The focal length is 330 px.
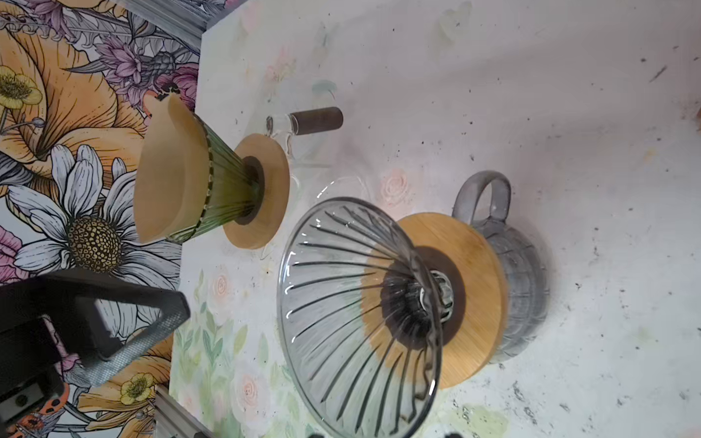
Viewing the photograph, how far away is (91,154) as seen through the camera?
684mm

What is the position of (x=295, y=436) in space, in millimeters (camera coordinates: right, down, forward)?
(-71, 267, 410)

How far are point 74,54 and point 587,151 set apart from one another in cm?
82.0

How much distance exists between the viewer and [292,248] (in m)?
0.183

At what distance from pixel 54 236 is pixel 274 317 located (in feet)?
1.489

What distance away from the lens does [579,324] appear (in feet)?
0.722

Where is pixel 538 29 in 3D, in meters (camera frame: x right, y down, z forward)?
(0.157, -0.145, 0.280)

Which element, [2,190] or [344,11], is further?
[2,190]

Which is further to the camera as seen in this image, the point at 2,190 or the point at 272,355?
the point at 2,190

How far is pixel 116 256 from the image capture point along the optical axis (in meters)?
0.700

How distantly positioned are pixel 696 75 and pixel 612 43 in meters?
0.058

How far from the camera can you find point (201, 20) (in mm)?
791

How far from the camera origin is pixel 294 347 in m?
0.180

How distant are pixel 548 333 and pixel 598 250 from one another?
6.7 cm

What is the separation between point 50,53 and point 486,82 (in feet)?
2.401

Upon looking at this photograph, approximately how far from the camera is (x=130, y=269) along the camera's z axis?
0.715 metres

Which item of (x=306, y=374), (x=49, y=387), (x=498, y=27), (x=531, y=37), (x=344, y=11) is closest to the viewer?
(x=306, y=374)

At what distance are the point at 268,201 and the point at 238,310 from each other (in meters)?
0.306

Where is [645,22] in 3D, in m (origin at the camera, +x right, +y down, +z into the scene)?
(0.205, -0.127, 0.229)

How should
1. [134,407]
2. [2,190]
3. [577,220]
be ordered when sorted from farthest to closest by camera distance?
[134,407], [2,190], [577,220]

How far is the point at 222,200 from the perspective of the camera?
26.8 centimetres

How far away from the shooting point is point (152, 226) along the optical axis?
0.268 m

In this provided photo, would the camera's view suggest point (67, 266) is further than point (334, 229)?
Yes
